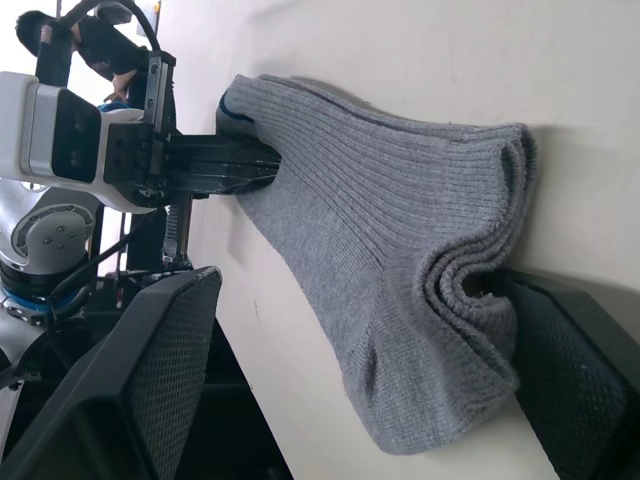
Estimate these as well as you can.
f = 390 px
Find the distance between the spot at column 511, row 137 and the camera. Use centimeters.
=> 8.8 cm
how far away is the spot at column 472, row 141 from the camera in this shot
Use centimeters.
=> 9.6 cm
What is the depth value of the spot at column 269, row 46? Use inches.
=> 9.8 in
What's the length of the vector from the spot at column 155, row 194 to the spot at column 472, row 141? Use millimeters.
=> 201 mm
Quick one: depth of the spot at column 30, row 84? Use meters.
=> 0.192 m
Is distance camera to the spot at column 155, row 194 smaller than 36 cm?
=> yes
